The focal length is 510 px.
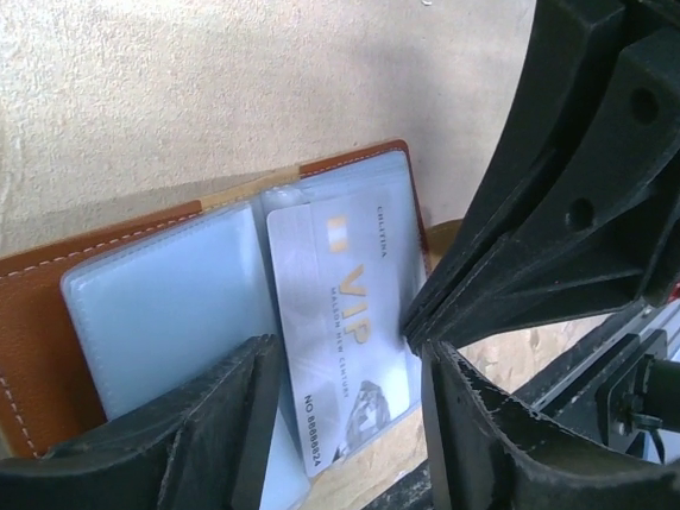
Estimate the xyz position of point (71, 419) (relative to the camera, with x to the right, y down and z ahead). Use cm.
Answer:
(-6.2, 3.8, 12.3)

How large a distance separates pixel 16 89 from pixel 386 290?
12.1cm

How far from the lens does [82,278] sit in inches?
4.51

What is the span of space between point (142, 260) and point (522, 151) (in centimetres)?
10.5

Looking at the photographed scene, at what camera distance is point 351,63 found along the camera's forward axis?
0.190 metres

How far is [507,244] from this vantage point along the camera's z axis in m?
0.150

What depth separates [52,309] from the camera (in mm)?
120

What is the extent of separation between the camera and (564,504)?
0.139ft

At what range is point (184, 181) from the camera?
0.477ft

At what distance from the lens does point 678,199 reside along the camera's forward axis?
124 millimetres

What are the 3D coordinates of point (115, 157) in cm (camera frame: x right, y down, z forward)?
(-5.6, -2.4, 13.2)

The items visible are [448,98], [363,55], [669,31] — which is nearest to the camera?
[669,31]

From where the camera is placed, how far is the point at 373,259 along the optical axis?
0.588 feet

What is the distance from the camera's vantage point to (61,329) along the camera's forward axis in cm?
12.1

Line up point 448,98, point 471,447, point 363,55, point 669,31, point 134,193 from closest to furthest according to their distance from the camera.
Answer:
point 471,447, point 669,31, point 134,193, point 363,55, point 448,98

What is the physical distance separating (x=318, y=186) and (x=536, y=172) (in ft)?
0.223

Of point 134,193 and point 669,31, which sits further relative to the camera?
point 134,193

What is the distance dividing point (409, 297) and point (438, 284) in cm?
2.3

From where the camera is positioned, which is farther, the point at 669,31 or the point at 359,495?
the point at 359,495

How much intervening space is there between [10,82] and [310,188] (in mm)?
81

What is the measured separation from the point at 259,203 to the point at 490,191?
0.070 m

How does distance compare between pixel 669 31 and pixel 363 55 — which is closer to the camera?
pixel 669 31

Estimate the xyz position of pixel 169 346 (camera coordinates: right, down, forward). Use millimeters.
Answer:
(-42, 23, 129)
